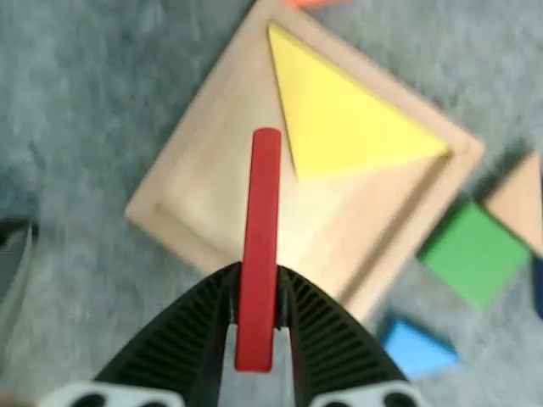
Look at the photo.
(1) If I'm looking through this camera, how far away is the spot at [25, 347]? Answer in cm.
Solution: 20.4 cm.
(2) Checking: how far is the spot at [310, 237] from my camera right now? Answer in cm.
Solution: It's roughly 18.7 cm from the lens.
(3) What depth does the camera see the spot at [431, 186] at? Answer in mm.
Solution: The depth is 174 mm.
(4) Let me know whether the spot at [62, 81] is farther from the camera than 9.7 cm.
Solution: yes
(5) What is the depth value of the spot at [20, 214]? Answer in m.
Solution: Estimated at 0.201 m.
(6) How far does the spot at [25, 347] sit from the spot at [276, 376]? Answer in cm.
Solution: About 13.5 cm apart.
